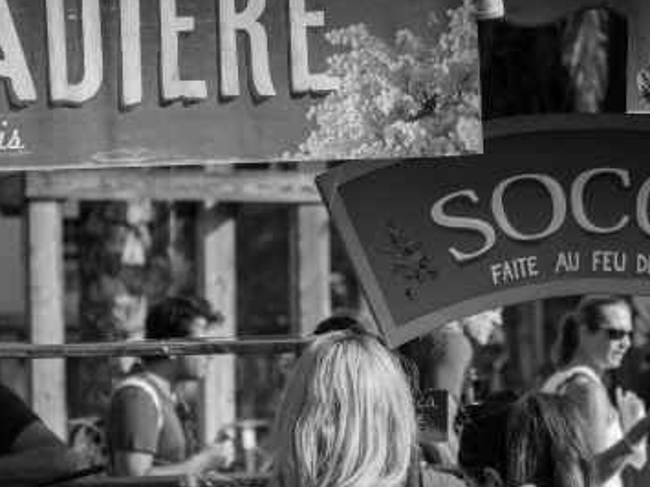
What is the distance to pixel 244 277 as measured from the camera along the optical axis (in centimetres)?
2052

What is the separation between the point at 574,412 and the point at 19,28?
2201 millimetres

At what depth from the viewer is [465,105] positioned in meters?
5.14

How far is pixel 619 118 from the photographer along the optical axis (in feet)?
18.8

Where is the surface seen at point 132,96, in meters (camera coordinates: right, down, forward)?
(-0.57, -0.44, 5.01)

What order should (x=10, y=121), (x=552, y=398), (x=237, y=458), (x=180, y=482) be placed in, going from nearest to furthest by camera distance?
(x=552, y=398) → (x=10, y=121) → (x=180, y=482) → (x=237, y=458)

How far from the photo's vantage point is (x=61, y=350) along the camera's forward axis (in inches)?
220

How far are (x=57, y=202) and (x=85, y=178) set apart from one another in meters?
0.24

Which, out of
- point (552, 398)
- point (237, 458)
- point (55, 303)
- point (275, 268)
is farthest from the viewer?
point (275, 268)

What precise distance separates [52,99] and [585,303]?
2.98 metres

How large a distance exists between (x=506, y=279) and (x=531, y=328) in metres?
10.4

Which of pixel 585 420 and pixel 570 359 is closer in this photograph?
pixel 585 420

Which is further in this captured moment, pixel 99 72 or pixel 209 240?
pixel 209 240

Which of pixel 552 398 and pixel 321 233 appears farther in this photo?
pixel 321 233

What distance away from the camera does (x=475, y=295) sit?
565cm

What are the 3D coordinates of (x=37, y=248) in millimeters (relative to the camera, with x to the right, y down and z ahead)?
(-1730, 29, 10103)

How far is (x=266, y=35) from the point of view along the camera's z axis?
16.7ft

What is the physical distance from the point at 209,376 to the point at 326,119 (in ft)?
17.5

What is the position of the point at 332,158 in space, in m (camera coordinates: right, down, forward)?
(0.02, -0.26, 5.19)

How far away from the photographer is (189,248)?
39.0ft

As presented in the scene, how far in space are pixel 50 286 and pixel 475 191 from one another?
5028mm

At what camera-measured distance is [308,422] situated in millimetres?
3440

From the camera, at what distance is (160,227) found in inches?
439
